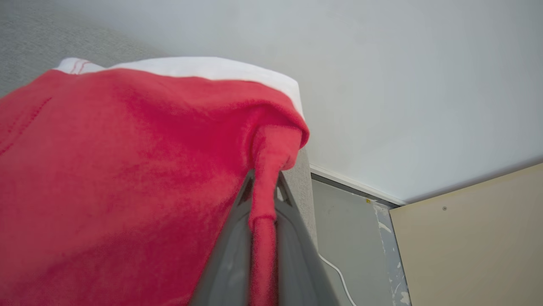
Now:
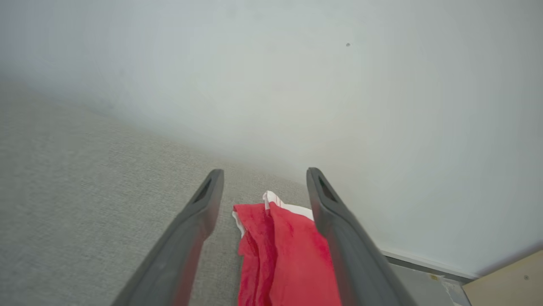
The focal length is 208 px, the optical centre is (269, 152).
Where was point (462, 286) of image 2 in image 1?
[389, 210]
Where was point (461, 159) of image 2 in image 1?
[426, 88]
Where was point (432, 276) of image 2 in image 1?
[367, 200]
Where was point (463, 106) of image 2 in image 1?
[450, 17]
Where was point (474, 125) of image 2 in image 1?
[452, 46]
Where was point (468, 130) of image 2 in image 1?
[444, 52]
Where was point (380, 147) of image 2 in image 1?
[344, 59]
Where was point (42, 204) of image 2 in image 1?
out of view
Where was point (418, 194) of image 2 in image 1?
[373, 121]
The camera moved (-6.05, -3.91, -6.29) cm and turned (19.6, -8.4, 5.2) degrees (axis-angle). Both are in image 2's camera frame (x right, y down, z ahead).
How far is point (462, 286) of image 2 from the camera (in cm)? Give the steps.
Same point in image 1: (389, 210)
Lens distortion: too large to triangulate
Depth: about 76.7 cm
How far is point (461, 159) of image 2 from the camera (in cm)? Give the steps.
Same point in image 1: (426, 88)
Lens distortion: too large to triangulate
Depth: about 44.5 cm
